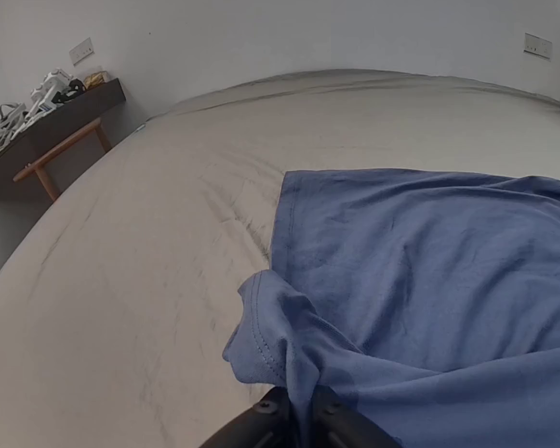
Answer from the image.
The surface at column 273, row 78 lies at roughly 44 inches from the camera.
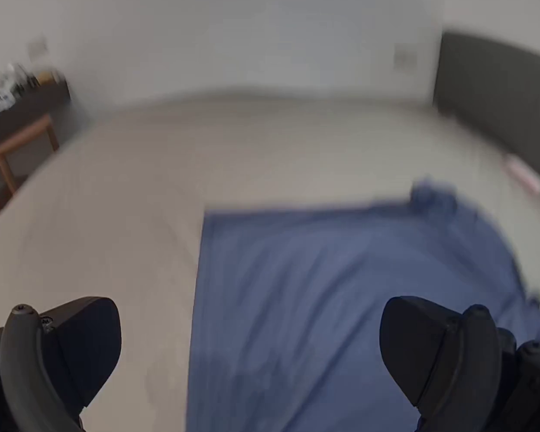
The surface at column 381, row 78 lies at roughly 46 inches from the camera.
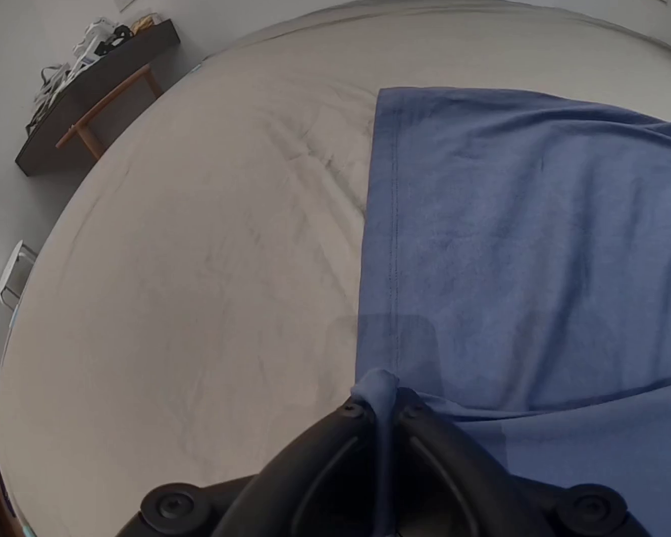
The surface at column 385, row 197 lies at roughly 7 inches from the camera.
